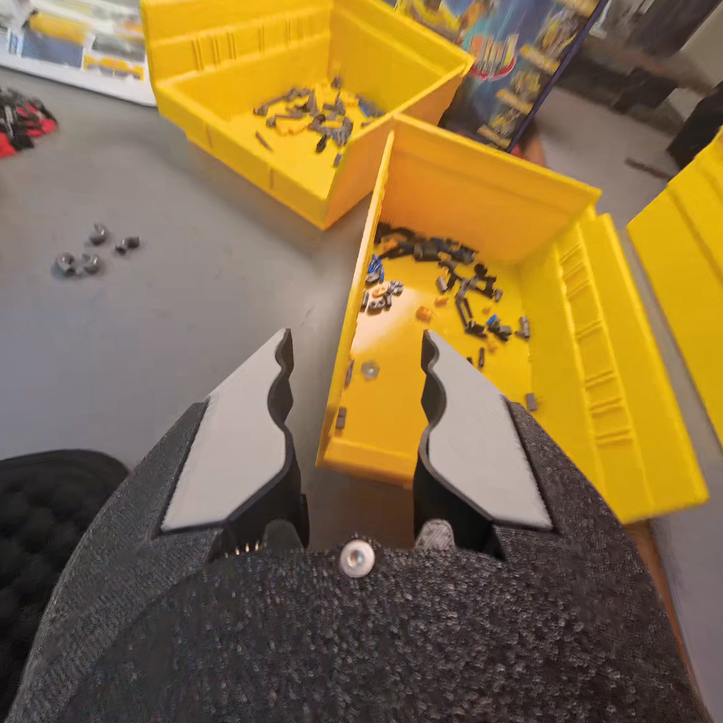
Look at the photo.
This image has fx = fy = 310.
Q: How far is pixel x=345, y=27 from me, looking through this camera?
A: 0.407 m.
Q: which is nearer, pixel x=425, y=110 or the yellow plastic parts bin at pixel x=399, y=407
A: The yellow plastic parts bin at pixel x=399, y=407.
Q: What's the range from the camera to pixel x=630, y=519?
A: 0.185 m.
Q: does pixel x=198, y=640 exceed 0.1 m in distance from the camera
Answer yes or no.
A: No.
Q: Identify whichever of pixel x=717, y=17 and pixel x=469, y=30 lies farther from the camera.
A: Pixel x=717, y=17.
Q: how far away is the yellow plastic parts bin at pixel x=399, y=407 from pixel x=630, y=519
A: 0.159 m.
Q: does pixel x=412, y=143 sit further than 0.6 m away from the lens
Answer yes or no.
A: No.
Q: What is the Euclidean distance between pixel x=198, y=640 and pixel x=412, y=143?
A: 0.344 m.
